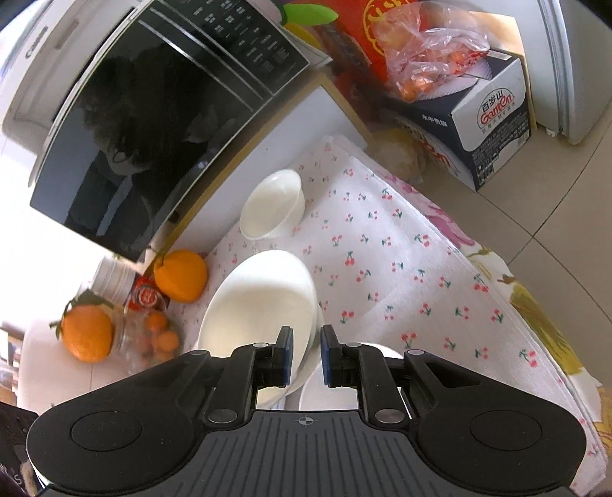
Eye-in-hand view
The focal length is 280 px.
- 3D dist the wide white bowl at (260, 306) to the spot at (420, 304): 14.3 cm.
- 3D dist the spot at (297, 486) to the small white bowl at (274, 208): 40.7 cm.
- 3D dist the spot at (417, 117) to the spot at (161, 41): 47.4 cm.
